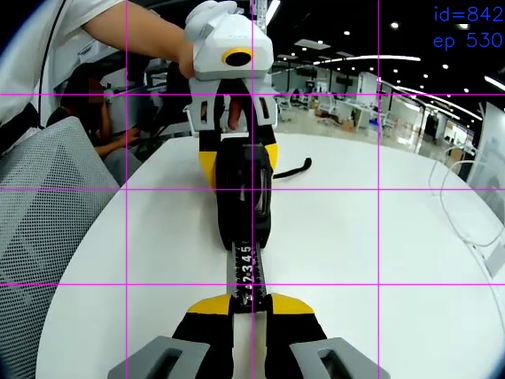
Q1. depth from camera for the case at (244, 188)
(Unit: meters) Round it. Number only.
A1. 0.14

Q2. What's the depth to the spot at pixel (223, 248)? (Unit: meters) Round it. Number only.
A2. 0.17

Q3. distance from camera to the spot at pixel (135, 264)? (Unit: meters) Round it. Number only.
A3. 0.14

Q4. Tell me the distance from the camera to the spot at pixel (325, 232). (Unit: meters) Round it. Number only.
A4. 0.19

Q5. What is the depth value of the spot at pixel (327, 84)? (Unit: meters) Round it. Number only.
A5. 4.66

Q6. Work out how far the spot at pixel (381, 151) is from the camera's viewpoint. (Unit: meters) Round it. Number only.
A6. 0.46

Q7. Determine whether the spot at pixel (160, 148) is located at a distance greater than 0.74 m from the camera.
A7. No.

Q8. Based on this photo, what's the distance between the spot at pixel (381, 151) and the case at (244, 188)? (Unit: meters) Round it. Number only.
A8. 0.52

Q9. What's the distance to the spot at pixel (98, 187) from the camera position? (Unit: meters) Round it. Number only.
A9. 0.23

